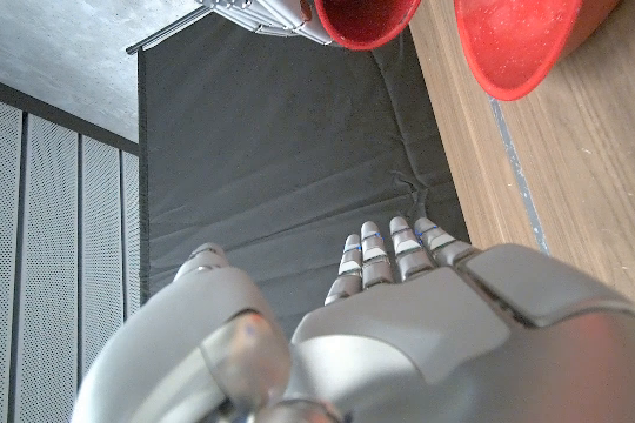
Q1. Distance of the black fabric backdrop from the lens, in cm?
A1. 70.9 centimeters

